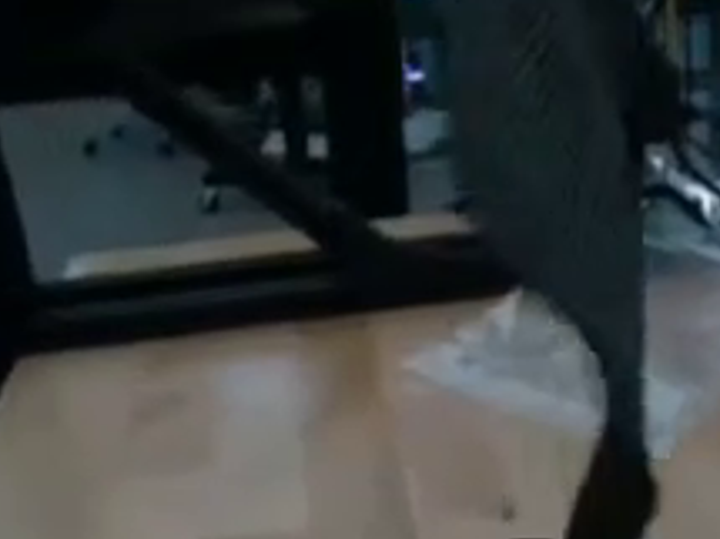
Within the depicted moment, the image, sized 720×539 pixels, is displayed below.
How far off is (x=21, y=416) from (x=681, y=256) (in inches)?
14.82

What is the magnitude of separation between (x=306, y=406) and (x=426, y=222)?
28.5 cm

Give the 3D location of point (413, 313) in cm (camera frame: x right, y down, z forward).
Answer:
(3.3, 2.7, 64.8)

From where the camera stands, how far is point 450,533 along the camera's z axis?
0.420m

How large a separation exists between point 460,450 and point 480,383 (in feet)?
0.210

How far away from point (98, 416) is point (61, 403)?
0.030 meters

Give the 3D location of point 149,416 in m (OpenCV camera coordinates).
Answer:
(-0.105, 0.075, 0.553)

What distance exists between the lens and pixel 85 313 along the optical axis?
0.662 meters

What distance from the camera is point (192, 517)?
45.5 cm

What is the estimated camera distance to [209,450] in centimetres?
51.0

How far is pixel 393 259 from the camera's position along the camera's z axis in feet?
2.166

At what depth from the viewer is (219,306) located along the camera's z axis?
655 mm

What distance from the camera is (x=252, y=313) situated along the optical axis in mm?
656

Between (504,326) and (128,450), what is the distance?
20.8 centimetres

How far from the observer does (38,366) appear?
0.634 m

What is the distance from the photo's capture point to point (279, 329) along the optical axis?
644 millimetres

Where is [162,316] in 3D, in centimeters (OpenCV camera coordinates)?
(-11.4, 2.9, 65.3)
